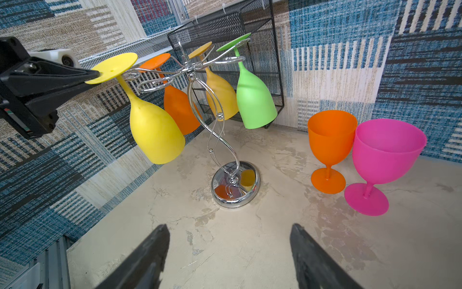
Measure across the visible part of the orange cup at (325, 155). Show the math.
Physical size ≈ 18.6 cm
Edges: (319, 190), (335, 110)
Size in pixels = √((335 - 319)² + (190 - 110)²) = 82 px
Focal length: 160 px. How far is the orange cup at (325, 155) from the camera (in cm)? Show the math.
Distance from the camera = focal length · physical size / size in pixels = 160 · 18.6 / 82 = 36.3 cm
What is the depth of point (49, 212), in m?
0.507
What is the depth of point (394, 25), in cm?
32.6
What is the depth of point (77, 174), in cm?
53.6
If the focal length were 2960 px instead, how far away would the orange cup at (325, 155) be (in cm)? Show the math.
Distance from the camera = focal length · physical size / size in pixels = 2960 · 18.6 / 82 = 671.4 cm
